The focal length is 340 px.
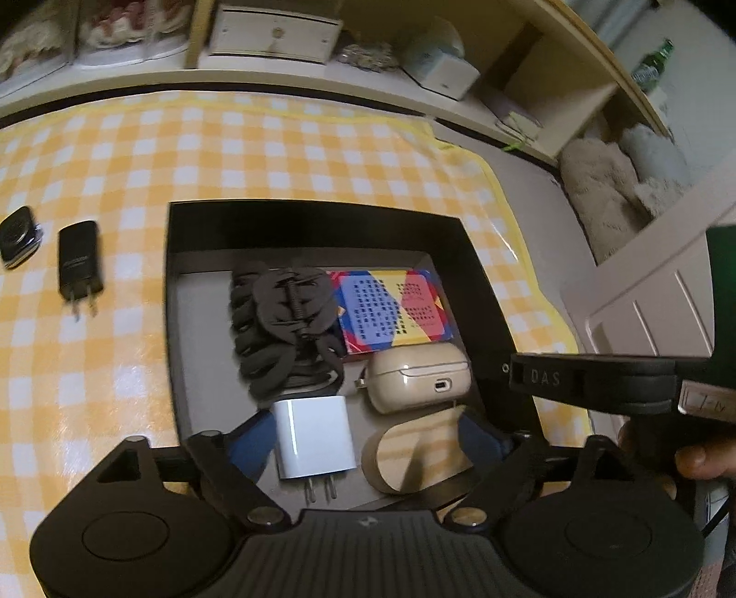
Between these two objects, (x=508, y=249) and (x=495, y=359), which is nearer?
(x=495, y=359)

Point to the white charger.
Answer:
(315, 437)

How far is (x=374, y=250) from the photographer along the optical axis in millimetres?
248

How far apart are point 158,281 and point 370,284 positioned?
0.142 m

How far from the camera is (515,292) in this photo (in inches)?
12.83

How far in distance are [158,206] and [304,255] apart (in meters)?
0.117

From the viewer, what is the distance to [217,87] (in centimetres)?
31.0

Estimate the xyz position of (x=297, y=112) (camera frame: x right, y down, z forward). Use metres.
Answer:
(-0.071, -0.232, 0.299)

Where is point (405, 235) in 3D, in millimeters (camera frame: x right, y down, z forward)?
(28, -73, 242)

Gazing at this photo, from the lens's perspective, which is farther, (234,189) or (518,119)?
(518,119)

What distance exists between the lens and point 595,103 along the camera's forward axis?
453 mm

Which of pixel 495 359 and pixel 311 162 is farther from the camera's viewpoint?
pixel 311 162

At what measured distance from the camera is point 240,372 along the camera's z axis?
0.628ft

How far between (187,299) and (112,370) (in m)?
0.065

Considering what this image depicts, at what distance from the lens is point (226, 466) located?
81 millimetres

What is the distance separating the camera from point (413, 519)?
0.201 feet

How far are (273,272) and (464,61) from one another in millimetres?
543

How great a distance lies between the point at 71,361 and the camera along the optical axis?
5.73 inches
